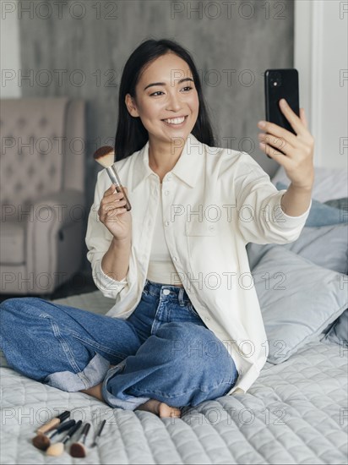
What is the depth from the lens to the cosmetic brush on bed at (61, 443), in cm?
144.4
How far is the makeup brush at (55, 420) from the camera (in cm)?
157.8
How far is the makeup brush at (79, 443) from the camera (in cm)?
143.3
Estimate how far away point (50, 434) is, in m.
1.48
